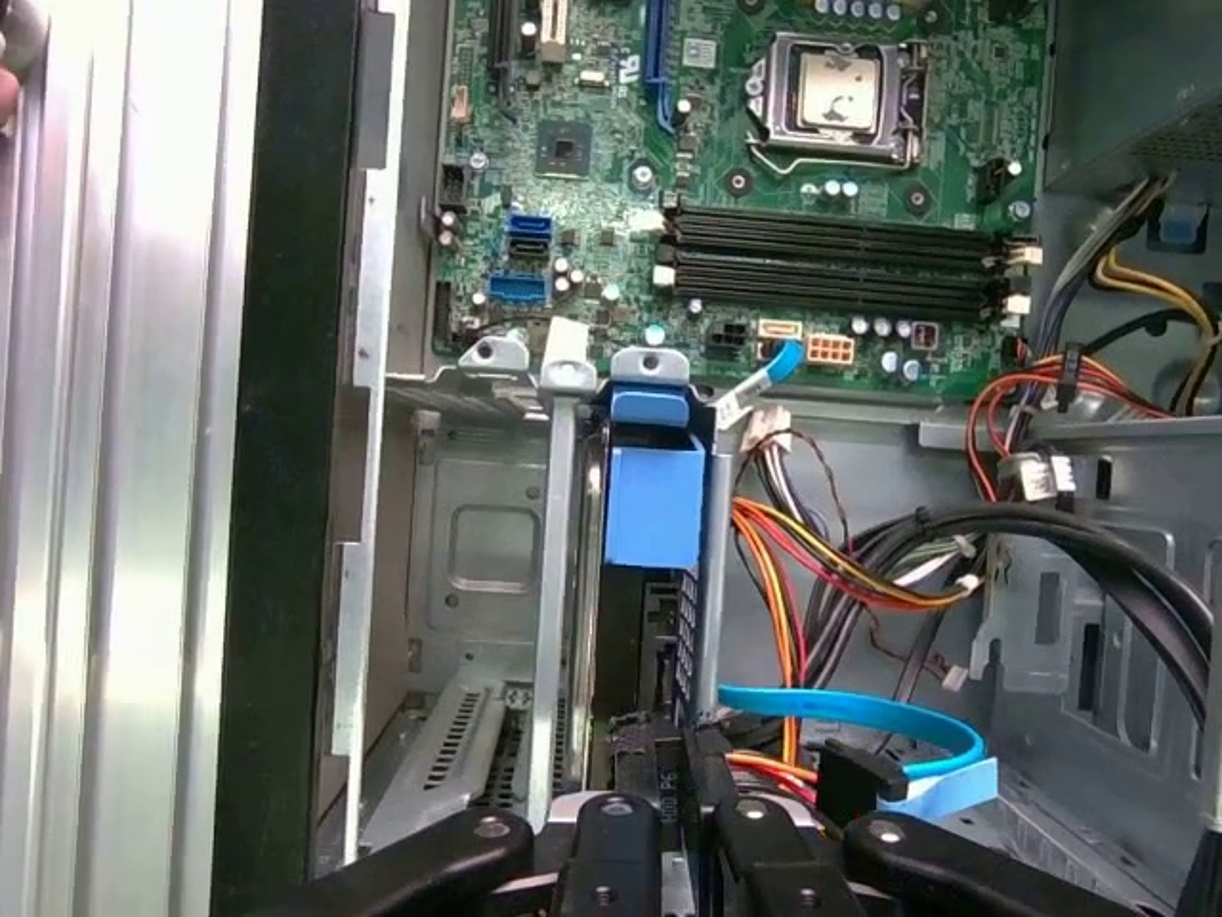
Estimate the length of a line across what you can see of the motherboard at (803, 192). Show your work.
Real span ≈ 24.9 cm
Edge pixels: (437, 179), (1032, 201)
Span in the image = √((1032 − 437)² + (201 − 179)²) = 595 px
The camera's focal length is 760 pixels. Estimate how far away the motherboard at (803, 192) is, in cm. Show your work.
Depth = focal length × real span ÷ span in the image = 760 × 24.9 ÷ 595 = 31.8 cm
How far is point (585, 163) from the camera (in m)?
0.308
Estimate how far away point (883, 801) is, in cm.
12.9
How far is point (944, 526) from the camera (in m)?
0.272
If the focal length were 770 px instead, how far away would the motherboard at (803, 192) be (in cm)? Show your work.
Depth = focal length × real span ÷ span in the image = 770 × 24.9 ÷ 595 = 32.2 cm
